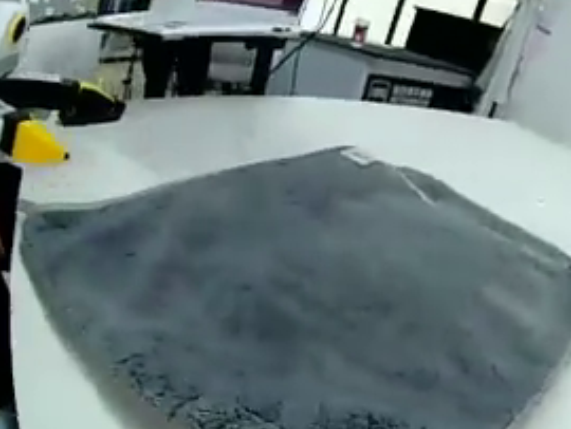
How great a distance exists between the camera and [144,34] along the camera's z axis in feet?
1.901

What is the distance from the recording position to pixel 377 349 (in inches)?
8.58

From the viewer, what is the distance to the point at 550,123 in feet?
8.110

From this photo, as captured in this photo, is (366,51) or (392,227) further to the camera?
(366,51)

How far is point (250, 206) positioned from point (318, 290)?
0.124 meters

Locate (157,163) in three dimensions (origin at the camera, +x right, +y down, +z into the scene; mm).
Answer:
(-139, -56, 464)

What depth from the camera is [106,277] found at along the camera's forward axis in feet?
0.853

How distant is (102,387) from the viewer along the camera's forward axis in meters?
0.191

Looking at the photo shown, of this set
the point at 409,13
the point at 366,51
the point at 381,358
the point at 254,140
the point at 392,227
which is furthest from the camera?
the point at 409,13

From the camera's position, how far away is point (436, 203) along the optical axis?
44.1cm

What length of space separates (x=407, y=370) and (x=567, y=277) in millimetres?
241

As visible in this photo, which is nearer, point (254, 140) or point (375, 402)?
point (375, 402)

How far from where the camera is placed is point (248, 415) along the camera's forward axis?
17.7 cm

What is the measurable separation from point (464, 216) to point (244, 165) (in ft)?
0.775

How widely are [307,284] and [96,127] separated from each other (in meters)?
0.436

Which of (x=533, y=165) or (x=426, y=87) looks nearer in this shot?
(x=533, y=165)

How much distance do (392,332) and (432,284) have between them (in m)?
0.071

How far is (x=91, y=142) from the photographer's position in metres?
0.509

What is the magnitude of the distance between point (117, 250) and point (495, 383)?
24.9 cm

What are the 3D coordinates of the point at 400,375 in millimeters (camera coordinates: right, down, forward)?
(54, 78, 201)

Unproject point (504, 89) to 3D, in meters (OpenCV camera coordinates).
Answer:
(1.256, -0.811, 2.436)

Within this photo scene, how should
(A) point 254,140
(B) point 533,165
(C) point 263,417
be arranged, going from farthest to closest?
(B) point 533,165, (A) point 254,140, (C) point 263,417

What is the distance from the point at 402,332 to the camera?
0.764 ft
